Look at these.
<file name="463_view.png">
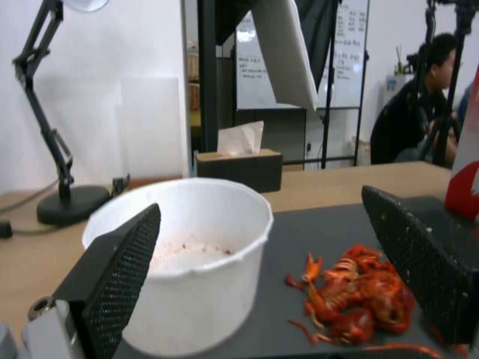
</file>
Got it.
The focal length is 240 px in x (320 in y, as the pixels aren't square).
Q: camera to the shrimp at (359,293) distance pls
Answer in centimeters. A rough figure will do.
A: 31
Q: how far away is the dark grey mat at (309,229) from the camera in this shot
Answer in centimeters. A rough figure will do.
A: 49
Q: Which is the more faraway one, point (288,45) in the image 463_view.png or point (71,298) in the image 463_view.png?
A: point (288,45) in the image 463_view.png
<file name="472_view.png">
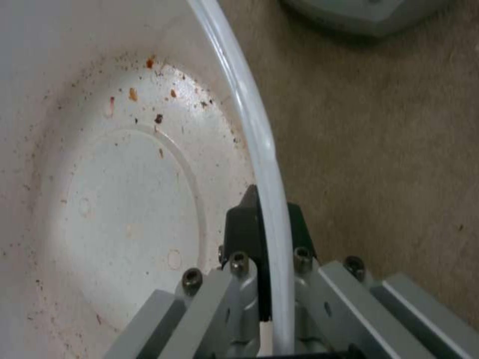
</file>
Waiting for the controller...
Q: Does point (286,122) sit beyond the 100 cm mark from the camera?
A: no
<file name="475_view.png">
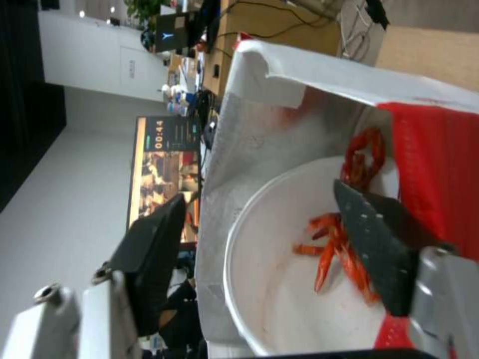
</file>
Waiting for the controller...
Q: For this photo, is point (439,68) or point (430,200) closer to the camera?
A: point (430,200)
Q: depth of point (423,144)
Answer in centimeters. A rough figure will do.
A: 13
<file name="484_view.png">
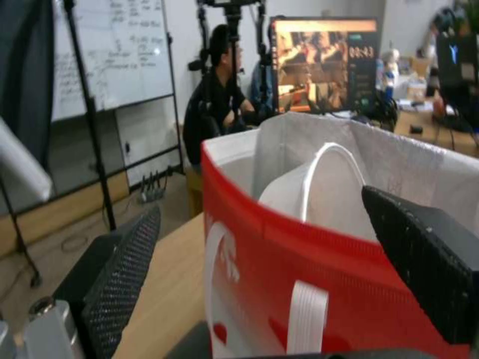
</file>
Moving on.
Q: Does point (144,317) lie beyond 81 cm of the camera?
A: no
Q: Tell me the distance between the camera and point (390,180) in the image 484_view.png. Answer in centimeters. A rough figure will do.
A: 37
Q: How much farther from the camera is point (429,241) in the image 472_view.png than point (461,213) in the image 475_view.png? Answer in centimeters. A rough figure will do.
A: 41
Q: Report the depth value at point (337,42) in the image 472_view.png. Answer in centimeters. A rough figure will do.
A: 65
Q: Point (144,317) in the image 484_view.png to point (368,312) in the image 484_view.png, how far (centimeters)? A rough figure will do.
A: 42
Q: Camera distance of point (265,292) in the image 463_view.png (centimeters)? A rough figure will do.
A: 34
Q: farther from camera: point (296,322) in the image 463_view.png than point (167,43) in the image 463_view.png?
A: no
